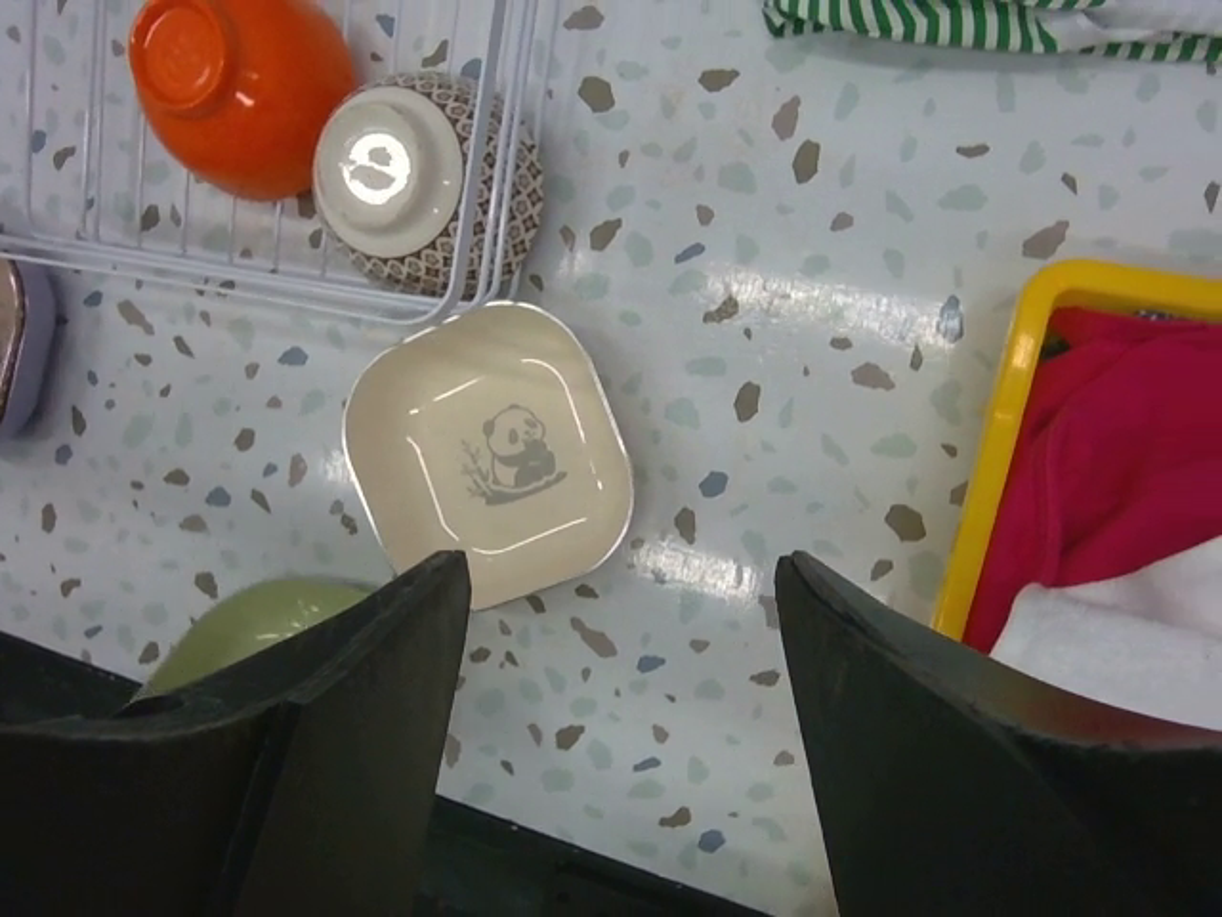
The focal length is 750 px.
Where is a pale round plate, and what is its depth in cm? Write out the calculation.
Position in the image: (482, 438)
Opposite edges: (367, 506), (608, 410)
Size in pixels = √((608 − 367)² + (506 − 410)²) = 259 px
True size ≈ 13.8 cm
Depth = focal length × true size / size in pixels = 750 × 13.8 / 259 = 40.0 cm
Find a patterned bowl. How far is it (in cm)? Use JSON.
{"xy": [392, 157], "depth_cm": 32.3}
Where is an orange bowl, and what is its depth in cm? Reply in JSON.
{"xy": [243, 81], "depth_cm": 34.4}
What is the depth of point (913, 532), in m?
0.37
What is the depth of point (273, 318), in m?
0.44
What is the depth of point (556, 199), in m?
0.39
